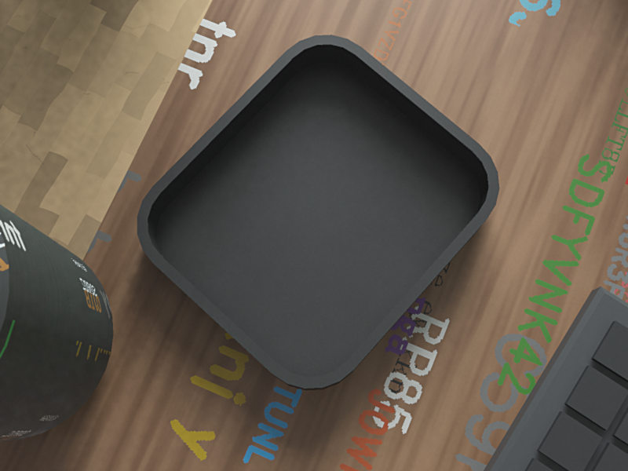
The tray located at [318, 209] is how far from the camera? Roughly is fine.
It's about 31 cm away.
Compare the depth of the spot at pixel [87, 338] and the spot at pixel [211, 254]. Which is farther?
The spot at pixel [211, 254] is more distant.
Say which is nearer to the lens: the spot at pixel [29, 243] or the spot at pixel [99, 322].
The spot at pixel [29, 243], I think.
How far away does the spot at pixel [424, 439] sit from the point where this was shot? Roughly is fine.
Roughly 30 cm from the viewpoint.
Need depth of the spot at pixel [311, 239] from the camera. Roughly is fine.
Somewhere near 31 cm.
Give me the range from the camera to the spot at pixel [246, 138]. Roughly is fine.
Approximately 32 cm.
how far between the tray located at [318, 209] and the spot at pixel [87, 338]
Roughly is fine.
My estimate is 10 cm.
